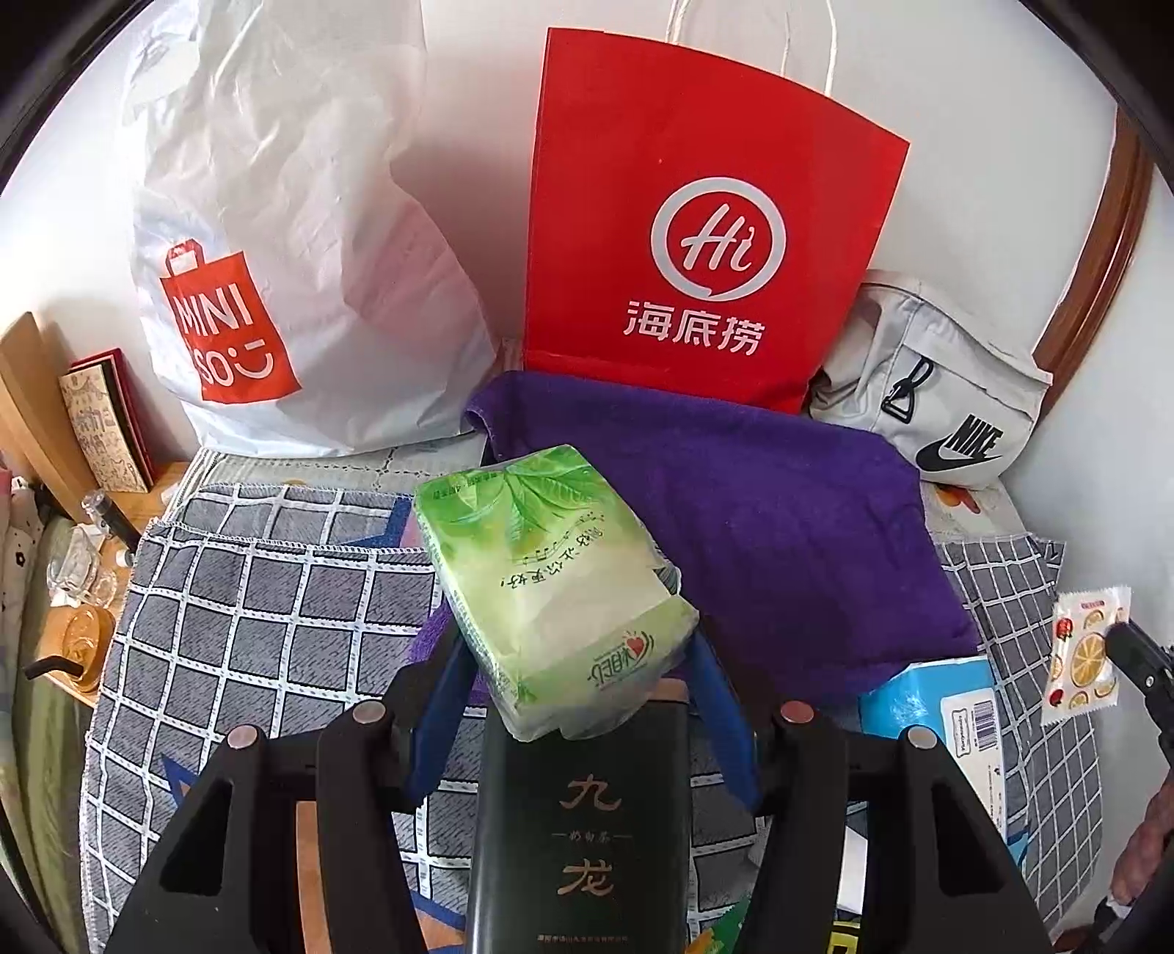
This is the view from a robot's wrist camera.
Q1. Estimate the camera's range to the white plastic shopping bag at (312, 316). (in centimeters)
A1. About 16.9 cm

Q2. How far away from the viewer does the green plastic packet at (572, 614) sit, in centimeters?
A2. About 10.2 cm

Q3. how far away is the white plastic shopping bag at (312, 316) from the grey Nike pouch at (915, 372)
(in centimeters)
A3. About 43.0 cm

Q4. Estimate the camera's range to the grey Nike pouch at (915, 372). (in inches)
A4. About 11.6 in

